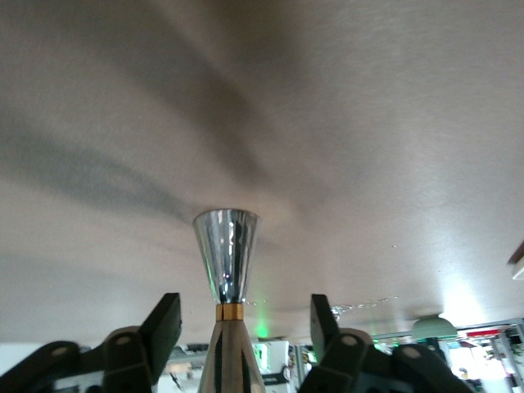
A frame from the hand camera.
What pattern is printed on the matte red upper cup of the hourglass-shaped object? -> The upper cup is shiny silver, not matte red.
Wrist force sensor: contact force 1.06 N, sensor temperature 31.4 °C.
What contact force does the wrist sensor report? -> The wrist sensor reports a contact force of 1.06 N.
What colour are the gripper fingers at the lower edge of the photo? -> Black.
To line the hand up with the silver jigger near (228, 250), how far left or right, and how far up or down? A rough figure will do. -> left by 0.01 metres / up by 0.04 metres
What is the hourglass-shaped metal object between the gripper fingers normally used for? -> It is normally used for measuring liquids when mixing drinks.
